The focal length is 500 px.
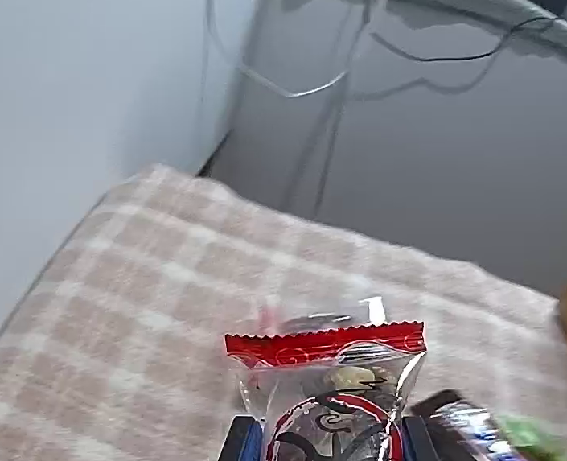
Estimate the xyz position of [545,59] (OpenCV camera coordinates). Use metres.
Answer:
(0.365, -0.259, 0.611)

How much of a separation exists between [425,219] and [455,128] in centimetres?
16.3

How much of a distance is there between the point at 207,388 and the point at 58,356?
7.3 cm

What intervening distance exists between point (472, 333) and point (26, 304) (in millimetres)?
261

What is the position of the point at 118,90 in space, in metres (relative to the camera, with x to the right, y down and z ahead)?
(-0.108, -0.093, 0.303)

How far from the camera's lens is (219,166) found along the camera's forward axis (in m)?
0.800

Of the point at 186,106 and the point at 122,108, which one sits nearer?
the point at 122,108

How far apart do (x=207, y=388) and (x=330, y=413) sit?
12.1cm

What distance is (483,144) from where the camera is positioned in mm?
697

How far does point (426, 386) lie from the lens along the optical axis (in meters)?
0.245

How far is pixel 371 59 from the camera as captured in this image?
669 millimetres

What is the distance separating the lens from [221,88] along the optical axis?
1.946 ft

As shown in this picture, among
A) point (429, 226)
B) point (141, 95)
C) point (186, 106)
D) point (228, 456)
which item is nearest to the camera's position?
point (228, 456)

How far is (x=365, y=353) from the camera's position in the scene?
12.7cm

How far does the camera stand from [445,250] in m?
0.801

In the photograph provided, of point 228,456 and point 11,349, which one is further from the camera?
point 11,349

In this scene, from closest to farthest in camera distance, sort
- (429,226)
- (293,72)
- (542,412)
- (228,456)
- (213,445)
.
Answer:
1. (228,456)
2. (213,445)
3. (542,412)
4. (293,72)
5. (429,226)

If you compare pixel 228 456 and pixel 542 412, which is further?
pixel 542 412

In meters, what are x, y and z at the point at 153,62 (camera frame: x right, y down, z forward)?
(-0.097, -0.127, 0.346)

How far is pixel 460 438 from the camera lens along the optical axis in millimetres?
205

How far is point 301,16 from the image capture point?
2.141ft

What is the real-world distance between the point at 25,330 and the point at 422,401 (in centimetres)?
19.9

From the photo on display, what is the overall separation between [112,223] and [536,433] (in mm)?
270
